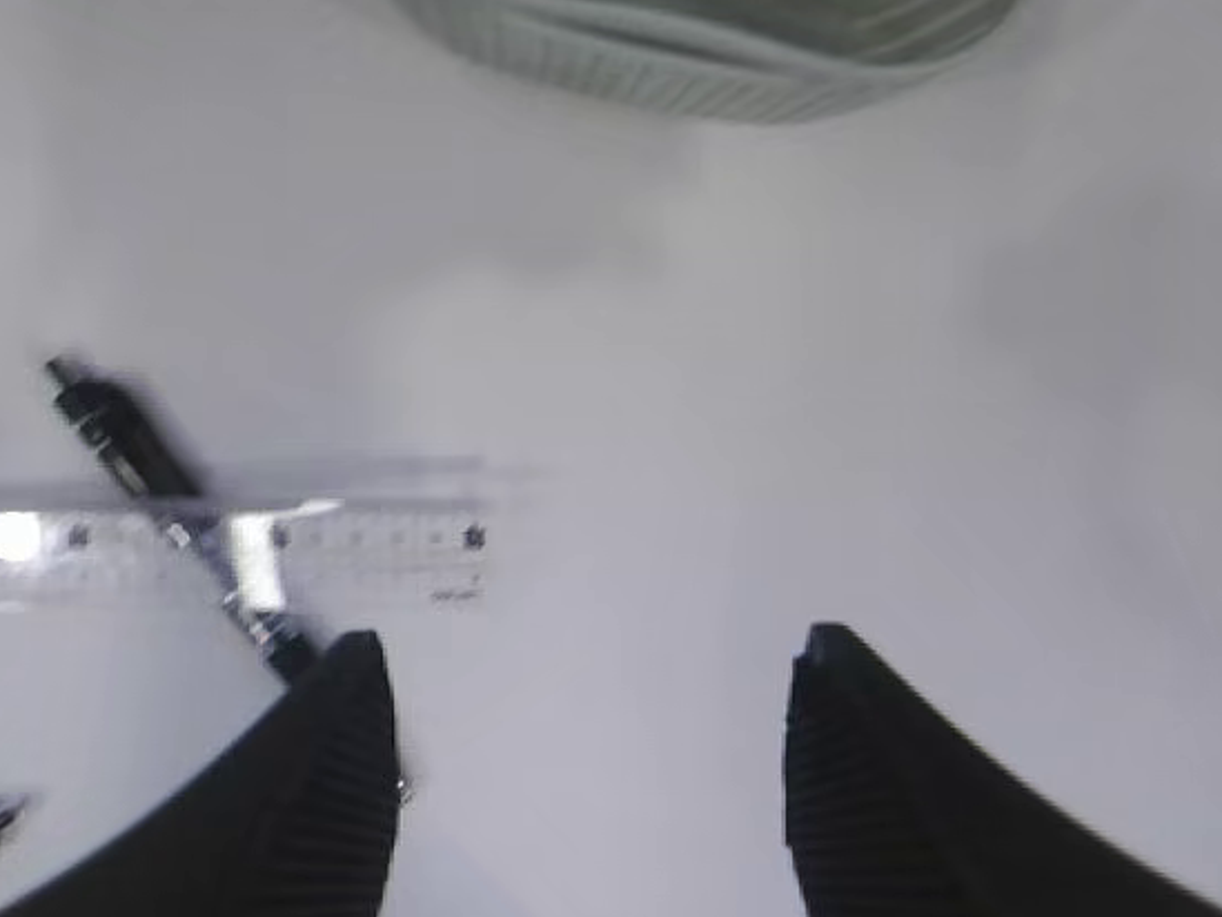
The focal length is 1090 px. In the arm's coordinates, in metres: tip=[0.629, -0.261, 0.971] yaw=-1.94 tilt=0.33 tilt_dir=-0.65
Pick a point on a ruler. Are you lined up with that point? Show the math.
Ruler: at (383, 550)
Spot straight below the gripper: (512, 452)
Offset right in the image ≈ -0.036 m
Offset up in the image ≈ -0.024 m
Image right, in the arm's axes = (cos(yaw), sin(yaw)) = (cos(-1.94), sin(-1.94)) = (-0.361, -0.933)
Image up, in the arm's axes = (-sin(yaw), cos(yaw)) = (0.933, -0.361)
Move = offset right * image right + offset up * image up = -0.036 * (-0.361, -0.933) + (-0.024) * (0.933, -0.361) = (-0.009, 0.042) m
New position = tip + move = (0.629, -0.261) + (-0.009, 0.042) = (0.620, -0.219) m
Distance to move = sqrt((-0.009)^2 + 0.042^2) = 0.043 m
Lined up (within 0.02 m)? 0.043 >= 0.02, so no
